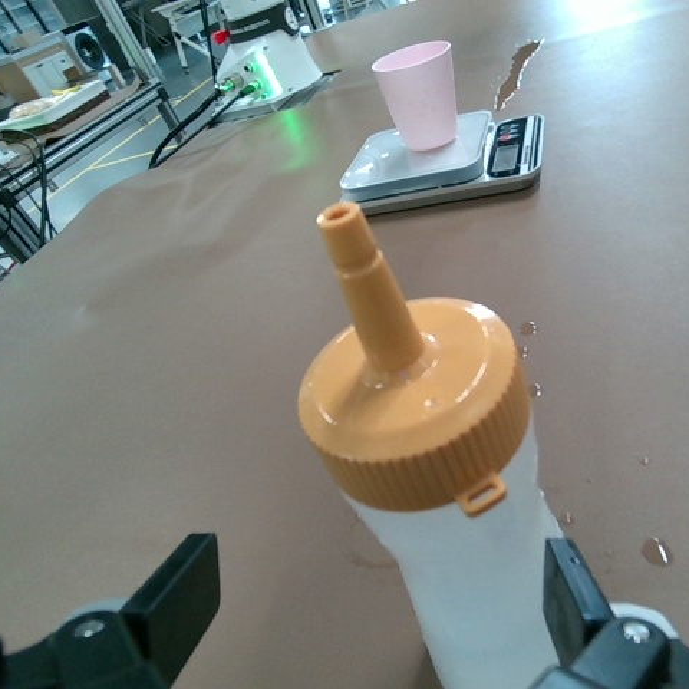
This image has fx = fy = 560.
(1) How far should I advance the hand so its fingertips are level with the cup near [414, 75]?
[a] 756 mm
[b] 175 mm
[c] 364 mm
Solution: c
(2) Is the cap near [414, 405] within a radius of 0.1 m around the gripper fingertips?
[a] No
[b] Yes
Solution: b
